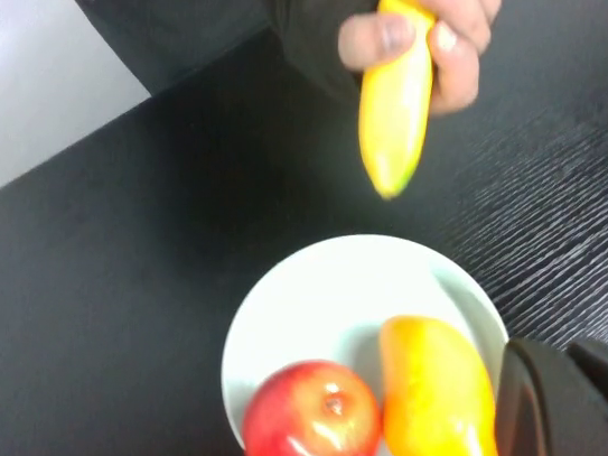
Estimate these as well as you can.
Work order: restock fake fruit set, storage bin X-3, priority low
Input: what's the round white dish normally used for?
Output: It's normally used for holding or serving food.
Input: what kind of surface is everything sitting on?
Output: a dark, black tabletop-like surface
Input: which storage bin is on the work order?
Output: The work order lists storage bin X-3.
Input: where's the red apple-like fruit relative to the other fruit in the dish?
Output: It's to the left of the yellow-orange fruit, right next to it.
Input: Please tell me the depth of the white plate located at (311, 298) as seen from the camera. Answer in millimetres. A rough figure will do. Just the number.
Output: 480
